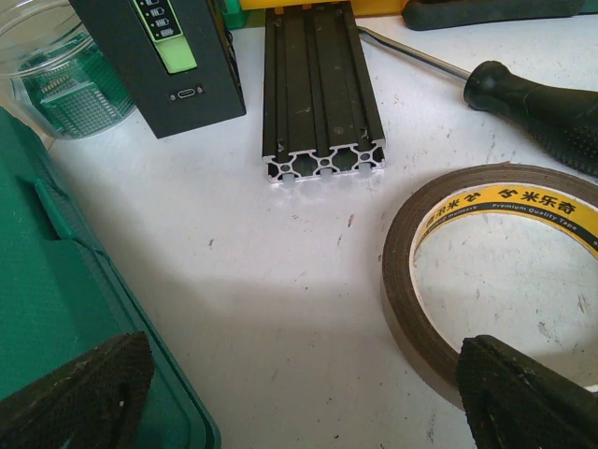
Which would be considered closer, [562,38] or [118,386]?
[118,386]

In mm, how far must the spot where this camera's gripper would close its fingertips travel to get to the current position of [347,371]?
47

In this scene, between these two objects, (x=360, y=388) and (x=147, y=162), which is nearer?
(x=360, y=388)

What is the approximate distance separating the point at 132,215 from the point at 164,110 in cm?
6.5

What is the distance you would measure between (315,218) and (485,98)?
108mm

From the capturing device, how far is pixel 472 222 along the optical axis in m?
0.161

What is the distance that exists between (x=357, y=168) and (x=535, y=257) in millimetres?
89

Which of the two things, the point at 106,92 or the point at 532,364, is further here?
the point at 106,92

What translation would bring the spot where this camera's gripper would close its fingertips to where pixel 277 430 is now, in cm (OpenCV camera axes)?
(-1.0, 3.8, 3.3)

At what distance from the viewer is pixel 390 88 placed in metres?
0.220

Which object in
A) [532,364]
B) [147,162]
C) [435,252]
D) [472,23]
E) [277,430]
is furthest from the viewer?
[472,23]

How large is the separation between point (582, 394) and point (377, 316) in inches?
3.40

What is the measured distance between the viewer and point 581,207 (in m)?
0.138

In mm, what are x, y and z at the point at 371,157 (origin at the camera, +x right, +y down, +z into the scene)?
(33, -35, 180)

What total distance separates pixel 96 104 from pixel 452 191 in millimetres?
218

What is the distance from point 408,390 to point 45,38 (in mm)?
258

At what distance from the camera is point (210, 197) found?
194 millimetres

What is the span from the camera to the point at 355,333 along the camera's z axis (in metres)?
0.143

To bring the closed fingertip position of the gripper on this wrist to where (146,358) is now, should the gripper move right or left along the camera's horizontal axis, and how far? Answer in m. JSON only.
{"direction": "left", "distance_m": 0.042}

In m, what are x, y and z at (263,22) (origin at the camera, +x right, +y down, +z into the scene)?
(-0.033, -0.160, 0.282)

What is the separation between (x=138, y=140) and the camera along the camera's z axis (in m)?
0.230

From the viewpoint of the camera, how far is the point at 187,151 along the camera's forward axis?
0.217 m

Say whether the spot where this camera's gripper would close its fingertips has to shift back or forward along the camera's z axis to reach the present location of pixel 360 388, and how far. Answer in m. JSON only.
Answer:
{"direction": "forward", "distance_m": 0.036}

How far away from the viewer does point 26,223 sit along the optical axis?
141 mm

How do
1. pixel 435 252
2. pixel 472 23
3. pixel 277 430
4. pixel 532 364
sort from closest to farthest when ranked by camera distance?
pixel 532 364 → pixel 277 430 → pixel 435 252 → pixel 472 23

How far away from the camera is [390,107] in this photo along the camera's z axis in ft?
0.693

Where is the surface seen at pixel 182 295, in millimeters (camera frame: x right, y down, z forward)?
(-55, 30, 165)
